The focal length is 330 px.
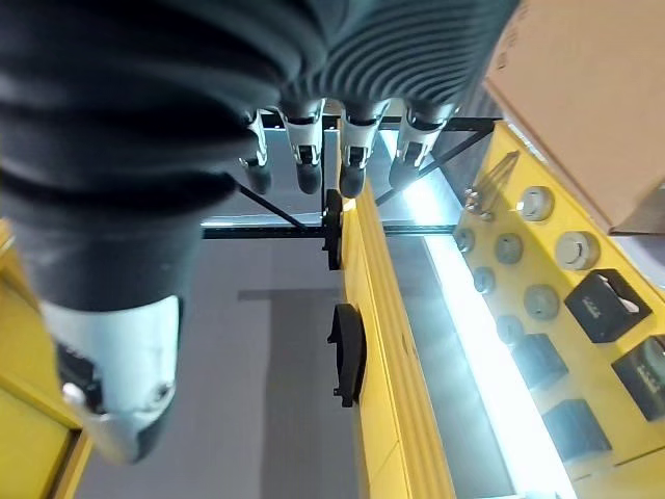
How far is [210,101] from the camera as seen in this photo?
6.5 centimetres

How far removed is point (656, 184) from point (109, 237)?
38.7 cm

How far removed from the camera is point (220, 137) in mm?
70

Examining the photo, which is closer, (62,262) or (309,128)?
(62,262)

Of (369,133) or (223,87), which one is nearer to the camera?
(223,87)

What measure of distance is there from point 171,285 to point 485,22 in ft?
0.348

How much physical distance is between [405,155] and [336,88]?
8.3 cm

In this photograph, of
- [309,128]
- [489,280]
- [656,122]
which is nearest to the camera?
[309,128]

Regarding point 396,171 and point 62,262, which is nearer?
point 62,262

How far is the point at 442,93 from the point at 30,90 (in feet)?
0.336

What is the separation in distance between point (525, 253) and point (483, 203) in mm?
260

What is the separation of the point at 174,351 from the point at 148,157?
0.064 m

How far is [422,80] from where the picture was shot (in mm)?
96

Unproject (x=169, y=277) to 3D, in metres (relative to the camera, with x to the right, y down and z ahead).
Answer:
(-0.038, 0.003, 0.085)

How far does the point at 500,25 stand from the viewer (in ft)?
0.263

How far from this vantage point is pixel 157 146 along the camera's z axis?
0.062 metres

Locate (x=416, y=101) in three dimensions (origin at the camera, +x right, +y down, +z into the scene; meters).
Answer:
(0.032, -0.053, 0.105)

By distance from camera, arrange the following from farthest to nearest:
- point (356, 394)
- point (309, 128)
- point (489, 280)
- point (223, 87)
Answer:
1. point (489, 280)
2. point (356, 394)
3. point (309, 128)
4. point (223, 87)

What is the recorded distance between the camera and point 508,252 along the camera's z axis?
36.56 inches

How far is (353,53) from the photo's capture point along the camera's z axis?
83 millimetres

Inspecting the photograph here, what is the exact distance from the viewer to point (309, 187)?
193mm

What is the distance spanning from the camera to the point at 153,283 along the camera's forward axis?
0.082 meters

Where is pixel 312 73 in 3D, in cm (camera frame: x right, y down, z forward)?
(-0.1, -5.0, 8.5)
